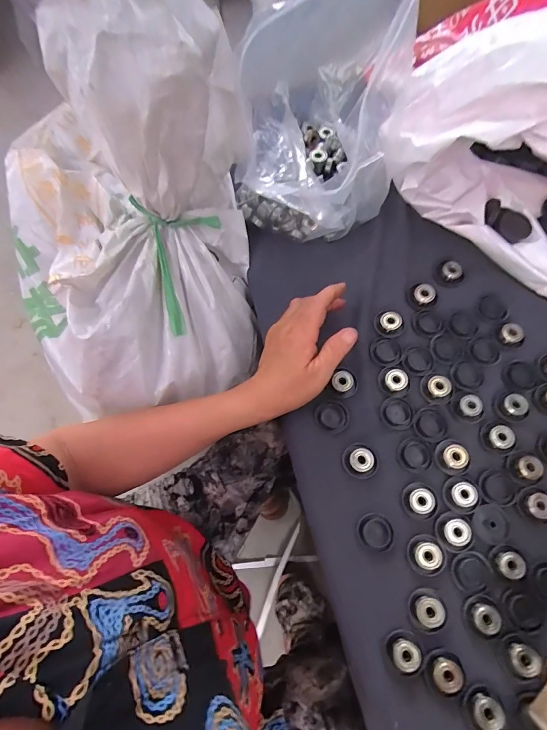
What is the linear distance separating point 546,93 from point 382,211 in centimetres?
16.9

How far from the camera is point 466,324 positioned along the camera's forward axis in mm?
411

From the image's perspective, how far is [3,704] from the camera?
0.146 metres

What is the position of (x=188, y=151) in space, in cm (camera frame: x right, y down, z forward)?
(-7.3, -18.0, 31.1)

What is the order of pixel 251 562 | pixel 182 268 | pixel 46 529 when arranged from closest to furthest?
pixel 46 529 < pixel 182 268 < pixel 251 562

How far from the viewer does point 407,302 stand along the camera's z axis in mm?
420

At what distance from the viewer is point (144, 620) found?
0.240 meters

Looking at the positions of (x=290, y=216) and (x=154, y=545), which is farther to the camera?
(x=290, y=216)

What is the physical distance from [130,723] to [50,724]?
0.179 ft

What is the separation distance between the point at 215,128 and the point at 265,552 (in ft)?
2.483

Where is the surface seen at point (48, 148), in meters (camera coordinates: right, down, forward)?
(-0.262, -0.250, 0.419)

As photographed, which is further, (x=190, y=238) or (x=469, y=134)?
(x=190, y=238)

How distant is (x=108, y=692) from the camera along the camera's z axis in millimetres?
184

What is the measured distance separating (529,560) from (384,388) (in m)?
0.194

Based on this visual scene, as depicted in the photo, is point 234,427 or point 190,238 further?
point 190,238

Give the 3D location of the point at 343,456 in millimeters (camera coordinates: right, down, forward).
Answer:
(68, 91, 360)

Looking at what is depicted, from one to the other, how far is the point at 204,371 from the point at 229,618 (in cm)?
25.9

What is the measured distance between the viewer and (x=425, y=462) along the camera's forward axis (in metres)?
0.359

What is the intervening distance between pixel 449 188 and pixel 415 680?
46.6cm

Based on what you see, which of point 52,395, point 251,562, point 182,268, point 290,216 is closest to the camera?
point 182,268

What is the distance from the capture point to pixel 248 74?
1.211 feet

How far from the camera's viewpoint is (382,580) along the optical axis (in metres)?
0.326

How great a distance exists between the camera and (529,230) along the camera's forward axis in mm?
404
